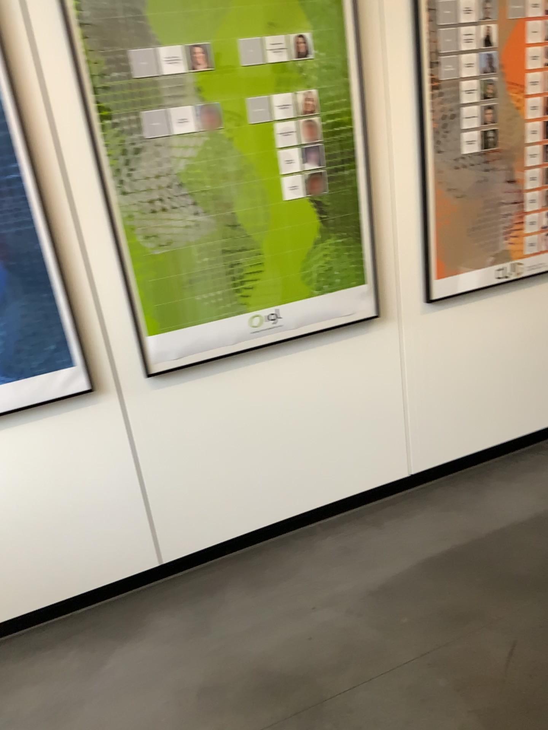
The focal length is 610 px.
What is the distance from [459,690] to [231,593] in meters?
0.86

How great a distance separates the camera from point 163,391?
215 cm

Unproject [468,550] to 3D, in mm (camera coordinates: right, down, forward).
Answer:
(732, 725, 2285)

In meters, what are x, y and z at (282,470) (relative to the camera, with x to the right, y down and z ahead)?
(0.04, 0.45, 2.44)

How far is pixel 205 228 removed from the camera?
2008 millimetres

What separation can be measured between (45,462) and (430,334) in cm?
156

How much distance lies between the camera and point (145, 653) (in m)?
2.04

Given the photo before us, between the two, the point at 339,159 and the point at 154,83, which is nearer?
the point at 154,83

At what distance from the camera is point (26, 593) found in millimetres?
2166

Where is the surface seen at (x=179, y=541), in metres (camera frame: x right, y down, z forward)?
(-0.36, 0.71, 2.36)

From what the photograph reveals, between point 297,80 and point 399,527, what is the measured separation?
1719mm

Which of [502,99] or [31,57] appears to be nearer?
[31,57]

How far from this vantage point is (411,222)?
2.32m

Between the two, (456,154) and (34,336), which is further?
(456,154)

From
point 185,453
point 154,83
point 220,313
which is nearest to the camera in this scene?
point 154,83

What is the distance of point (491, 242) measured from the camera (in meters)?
2.47

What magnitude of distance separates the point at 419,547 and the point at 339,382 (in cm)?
70

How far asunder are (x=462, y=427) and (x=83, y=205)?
1855 mm

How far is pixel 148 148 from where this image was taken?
1.87m

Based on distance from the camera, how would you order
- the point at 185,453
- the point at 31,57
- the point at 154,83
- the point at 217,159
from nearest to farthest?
the point at 31,57 → the point at 154,83 → the point at 217,159 → the point at 185,453

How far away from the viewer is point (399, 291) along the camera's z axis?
2.40m

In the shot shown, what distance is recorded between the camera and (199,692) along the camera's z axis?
6.10 ft

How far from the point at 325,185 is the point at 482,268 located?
81cm
